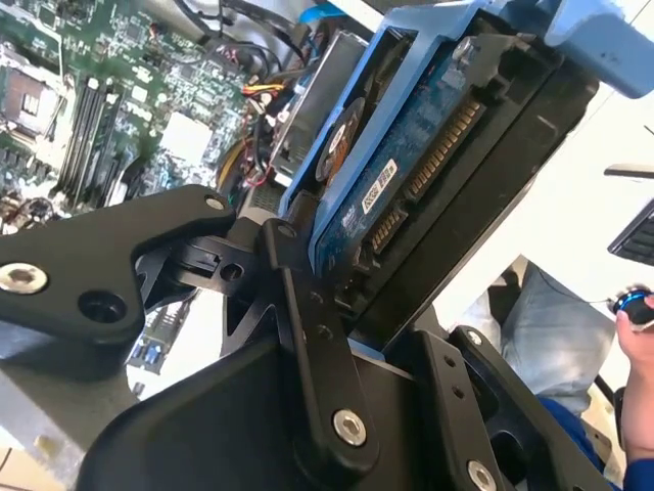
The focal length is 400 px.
Input: Verify: the spot at (628, 306) has smaller depth from the camera than the disk near (429, 174). Answer yes or no.
Output: No.
Input: What's the depth of the spot at (576, 137) in this frame, in centimeters? Roughly is fine.
Output: About 47 cm.
Input: what is distance of the spot at (217, 213) to the camera
Give it in centimeters. Roughly is fine.
Output: I'd estimate 10 cm.
Input: What's the distance to the spot at (494, 252) from the camera position, in centimeters? Roughly is fine.
Output: 56 cm or so.
Input: Of the spot at (466, 421) and the spot at (534, 376), which one is farther from the camera?
Output: The spot at (534, 376) is the more distant one.
Input: What depth does the camera see the spot at (554, 100) at, in centimeters? Roughly is fine.
Output: Roughly 8 cm from the viewpoint.
Input: Distance of the disk near (429, 174) relative to the spot at (628, 306), in centimeters? Roughly is fine.
Output: Just about 85 cm.
